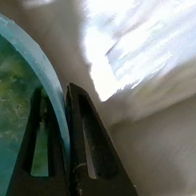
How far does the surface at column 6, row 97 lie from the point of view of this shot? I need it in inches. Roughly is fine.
The camera is 6in from the surface at column 6, row 97.
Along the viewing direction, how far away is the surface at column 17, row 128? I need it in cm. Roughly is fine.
Approximately 15cm.
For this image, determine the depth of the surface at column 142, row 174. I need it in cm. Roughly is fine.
I'd estimate 38cm.
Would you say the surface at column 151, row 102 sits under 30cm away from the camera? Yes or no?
No.
